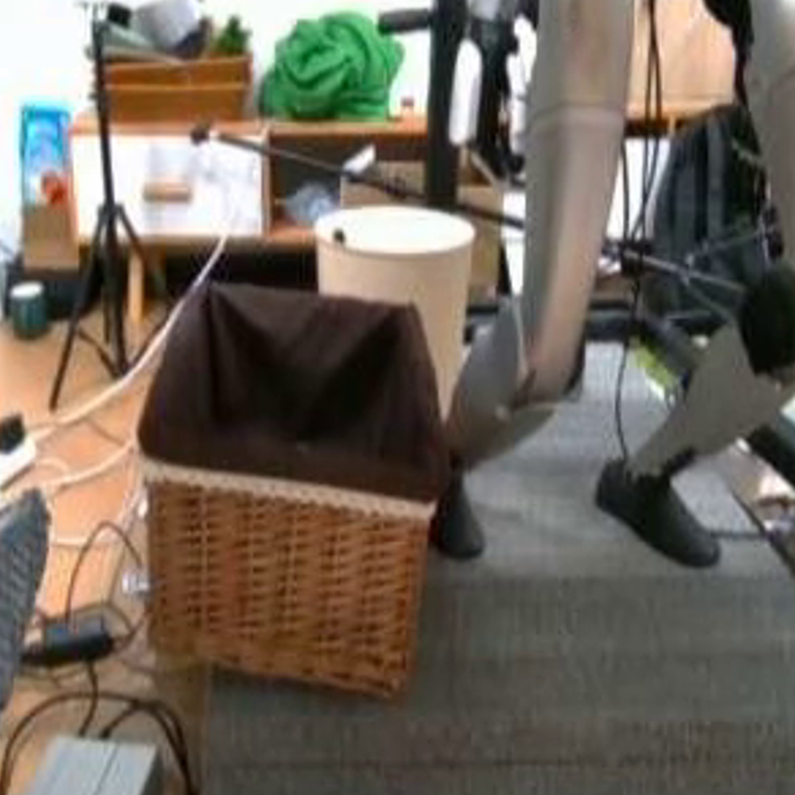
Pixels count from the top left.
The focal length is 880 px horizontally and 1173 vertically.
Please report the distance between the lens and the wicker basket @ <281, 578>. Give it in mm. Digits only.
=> 934
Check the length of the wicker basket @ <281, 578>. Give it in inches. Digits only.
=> 11.3
